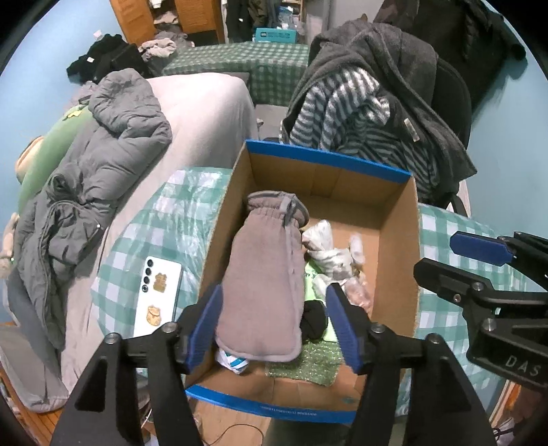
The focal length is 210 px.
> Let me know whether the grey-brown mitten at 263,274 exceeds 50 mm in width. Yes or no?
Yes
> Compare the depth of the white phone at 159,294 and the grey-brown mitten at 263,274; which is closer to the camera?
The grey-brown mitten
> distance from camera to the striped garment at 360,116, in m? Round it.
Roughly 0.35 m
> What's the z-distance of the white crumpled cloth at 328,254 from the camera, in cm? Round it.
Roughly 27 cm
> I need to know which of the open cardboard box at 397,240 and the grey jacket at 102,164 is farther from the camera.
The grey jacket
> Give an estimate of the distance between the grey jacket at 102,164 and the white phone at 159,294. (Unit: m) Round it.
Roughly 0.61 m
